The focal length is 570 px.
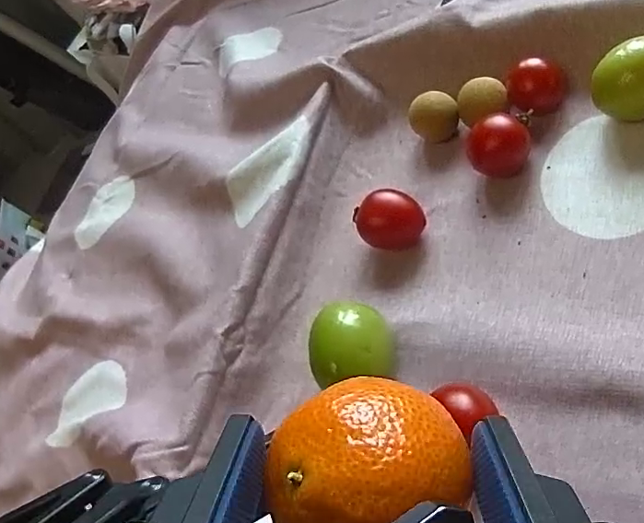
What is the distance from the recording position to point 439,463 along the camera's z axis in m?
0.11

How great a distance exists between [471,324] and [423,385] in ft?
0.10

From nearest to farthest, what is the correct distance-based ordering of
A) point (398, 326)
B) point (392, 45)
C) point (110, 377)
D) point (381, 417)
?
point (381, 417) → point (398, 326) → point (392, 45) → point (110, 377)

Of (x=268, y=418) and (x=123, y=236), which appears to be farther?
(x=123, y=236)

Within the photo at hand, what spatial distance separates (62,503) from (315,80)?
10.57 inches

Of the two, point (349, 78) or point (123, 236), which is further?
point (123, 236)

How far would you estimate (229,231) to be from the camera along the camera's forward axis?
0.33 metres

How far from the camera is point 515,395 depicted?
0.20 metres

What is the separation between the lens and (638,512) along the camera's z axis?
0.15 meters

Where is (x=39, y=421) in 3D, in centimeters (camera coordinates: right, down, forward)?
(-20.4, 11.1, 36.0)

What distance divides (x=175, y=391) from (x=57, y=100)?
1292mm

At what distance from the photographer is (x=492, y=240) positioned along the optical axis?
24.2cm

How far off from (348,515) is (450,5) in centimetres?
27.7

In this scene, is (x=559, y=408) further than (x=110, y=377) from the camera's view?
No

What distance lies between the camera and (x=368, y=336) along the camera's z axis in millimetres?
219

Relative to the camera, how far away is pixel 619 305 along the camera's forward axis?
0.629ft

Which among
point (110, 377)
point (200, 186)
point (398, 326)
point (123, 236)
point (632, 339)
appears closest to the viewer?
point (632, 339)

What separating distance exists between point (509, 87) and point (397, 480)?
21.7 centimetres

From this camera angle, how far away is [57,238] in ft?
1.56

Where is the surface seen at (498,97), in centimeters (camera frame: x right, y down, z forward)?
(8.5, -8.1, 26.1)

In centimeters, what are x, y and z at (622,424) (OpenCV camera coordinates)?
(10.1, 5.5, 16.8)

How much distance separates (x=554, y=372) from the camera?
192 mm

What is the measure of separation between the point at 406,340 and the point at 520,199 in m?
0.08
